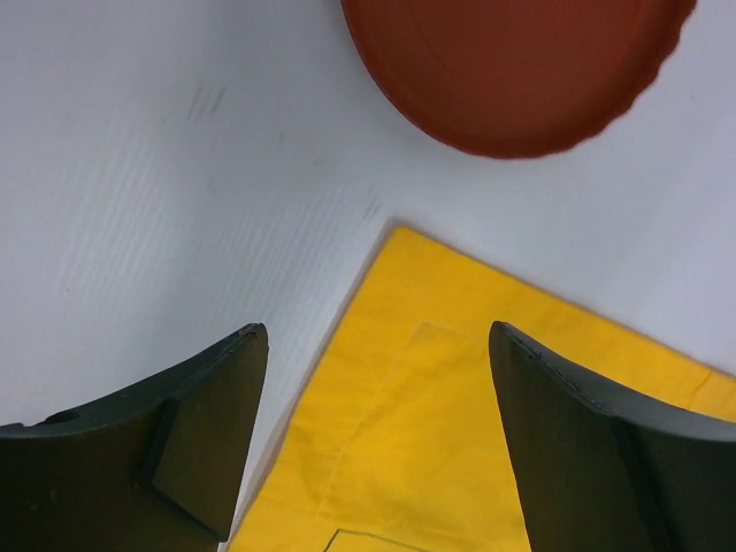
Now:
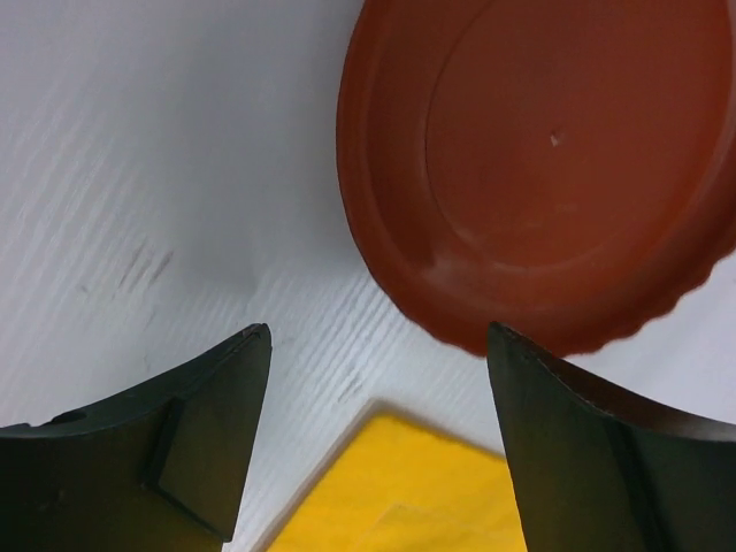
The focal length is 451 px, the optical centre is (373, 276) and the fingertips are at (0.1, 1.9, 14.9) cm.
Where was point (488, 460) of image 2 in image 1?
[496, 273]
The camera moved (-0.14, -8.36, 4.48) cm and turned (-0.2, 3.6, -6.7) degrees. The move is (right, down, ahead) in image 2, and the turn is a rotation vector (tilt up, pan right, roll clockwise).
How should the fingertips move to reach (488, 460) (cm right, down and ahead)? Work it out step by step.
In image 1: (496, 273)
Lens distortion: small
Corrected for the turn = (496, 273) rotated by (0.2, -3.6, 6.7) degrees = (466, 284)
Shift in y = 284 - 460 = -176 px
Pixels from centre = 284 - 276 = 8 px
Depth = (focal length * move down - pixels from centre * move ahead) / shift = (451 * (-8.36) - 8 * 4.48) / (-176) = (-3770.36 - 35.84) / (-176) = -3806.2 / (-176) = 21.6 cm
Right of the camera = (x - centre x) * depth / focal length = (488 - 373) * 21.6 / 451 = 5.5 cm
Down from the camera = (y - centre y) * depth / focal length = (460 - 276) * 21.6 / 451 = 8.8 cm
From the fingertips = (right, down, depth) - fingertips = (5.5, 8.8, 21.6) - (0.1, 1.9, 14.9) = (5.4, 6.9, 6.7) cm
Between the fingers? no
